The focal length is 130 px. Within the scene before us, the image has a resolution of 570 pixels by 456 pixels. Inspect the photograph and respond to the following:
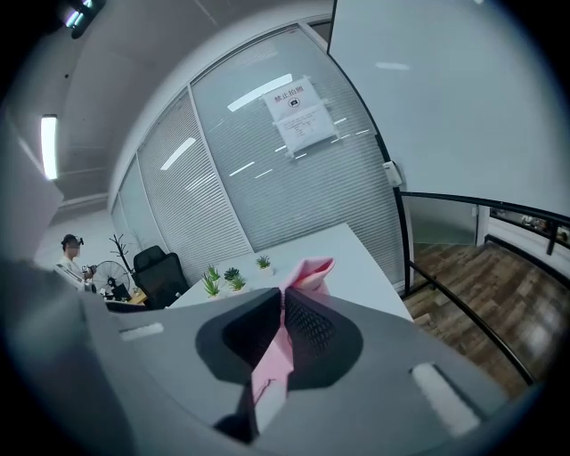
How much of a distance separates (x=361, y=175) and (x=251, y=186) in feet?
2.309

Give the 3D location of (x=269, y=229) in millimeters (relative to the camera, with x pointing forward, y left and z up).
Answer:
(933, 112, -45)

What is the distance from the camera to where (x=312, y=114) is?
2.201ft

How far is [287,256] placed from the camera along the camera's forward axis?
0.645 metres

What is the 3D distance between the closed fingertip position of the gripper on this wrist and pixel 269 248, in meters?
0.786

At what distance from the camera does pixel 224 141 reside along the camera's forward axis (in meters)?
0.830

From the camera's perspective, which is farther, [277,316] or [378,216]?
[378,216]

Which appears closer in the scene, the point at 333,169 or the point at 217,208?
the point at 333,169

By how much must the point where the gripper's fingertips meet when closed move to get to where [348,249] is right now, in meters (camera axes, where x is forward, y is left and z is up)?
(0.360, -0.241, -0.047)

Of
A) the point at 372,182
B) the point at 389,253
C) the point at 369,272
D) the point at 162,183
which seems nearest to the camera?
the point at 369,272

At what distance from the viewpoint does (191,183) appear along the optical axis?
969mm

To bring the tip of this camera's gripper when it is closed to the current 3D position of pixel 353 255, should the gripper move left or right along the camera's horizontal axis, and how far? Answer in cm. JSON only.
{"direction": "right", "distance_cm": 23.6}

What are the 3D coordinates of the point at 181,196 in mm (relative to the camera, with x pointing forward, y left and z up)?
(1026, 938, 238)

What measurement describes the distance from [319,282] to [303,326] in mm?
43

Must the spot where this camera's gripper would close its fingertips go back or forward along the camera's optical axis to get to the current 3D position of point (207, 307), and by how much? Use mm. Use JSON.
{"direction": "back", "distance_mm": 43}

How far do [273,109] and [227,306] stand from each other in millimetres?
997

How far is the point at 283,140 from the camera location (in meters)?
0.748

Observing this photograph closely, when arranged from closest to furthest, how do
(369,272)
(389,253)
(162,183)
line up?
(369,272) < (389,253) < (162,183)

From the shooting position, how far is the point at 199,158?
0.901 metres

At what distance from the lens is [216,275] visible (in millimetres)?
590

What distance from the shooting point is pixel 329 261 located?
11.4 cm

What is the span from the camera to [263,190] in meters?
0.870

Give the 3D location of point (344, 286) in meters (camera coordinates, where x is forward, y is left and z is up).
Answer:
(0.313, -0.152, -0.164)

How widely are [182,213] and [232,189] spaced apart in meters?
0.617

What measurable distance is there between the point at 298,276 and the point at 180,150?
140.5 cm

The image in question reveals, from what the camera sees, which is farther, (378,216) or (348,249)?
(378,216)

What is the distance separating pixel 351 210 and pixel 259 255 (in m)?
0.647
